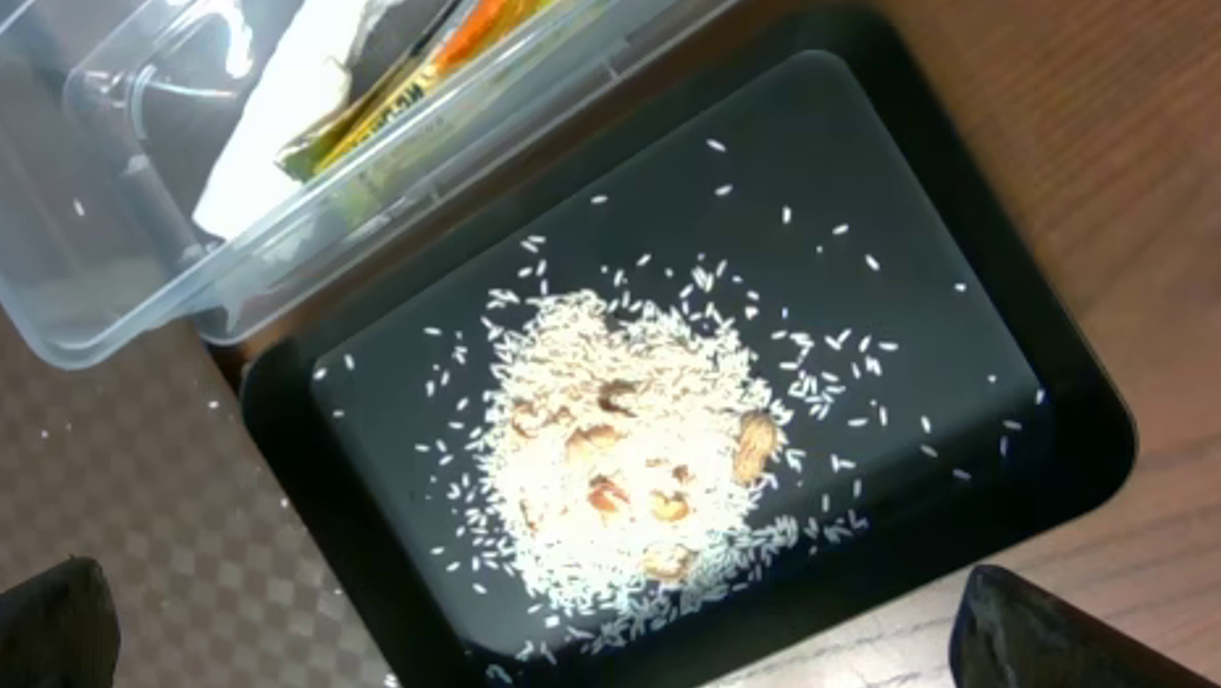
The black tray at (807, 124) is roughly 8 in across.
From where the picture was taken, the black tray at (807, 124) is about 12 in away.
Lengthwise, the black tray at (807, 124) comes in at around 11 in.
